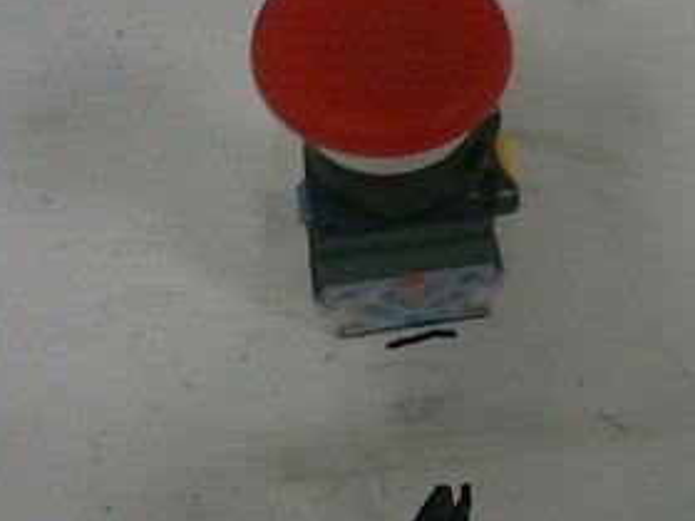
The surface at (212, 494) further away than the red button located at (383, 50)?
Yep.
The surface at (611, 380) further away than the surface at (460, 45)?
Yep.
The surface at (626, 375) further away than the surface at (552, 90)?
Nope.
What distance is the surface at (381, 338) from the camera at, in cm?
20.5
